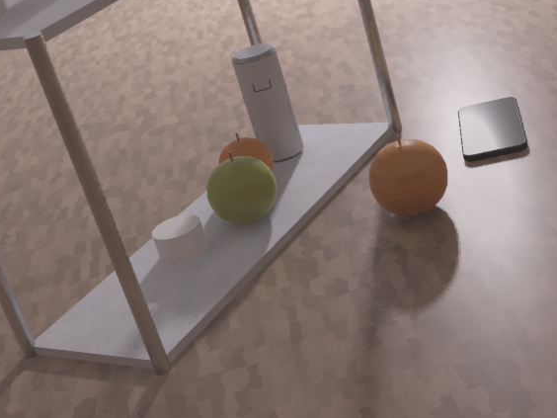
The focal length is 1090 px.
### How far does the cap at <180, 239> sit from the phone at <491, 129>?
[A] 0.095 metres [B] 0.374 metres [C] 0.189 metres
[B] 0.374 metres

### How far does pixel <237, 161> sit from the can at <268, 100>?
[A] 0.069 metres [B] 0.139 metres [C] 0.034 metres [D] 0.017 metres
[B] 0.139 metres

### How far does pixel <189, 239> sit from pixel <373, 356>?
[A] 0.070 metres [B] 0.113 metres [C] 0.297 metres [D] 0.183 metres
[C] 0.297 metres

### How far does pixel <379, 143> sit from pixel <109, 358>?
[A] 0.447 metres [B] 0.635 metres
[A] 0.447 metres

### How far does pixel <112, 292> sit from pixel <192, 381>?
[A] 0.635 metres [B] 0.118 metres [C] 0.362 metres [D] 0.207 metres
[D] 0.207 metres

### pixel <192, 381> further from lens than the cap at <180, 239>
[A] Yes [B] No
[B] No

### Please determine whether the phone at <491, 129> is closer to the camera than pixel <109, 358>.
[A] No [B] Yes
[A] No

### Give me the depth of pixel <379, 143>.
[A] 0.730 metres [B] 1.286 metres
[B] 1.286 metres

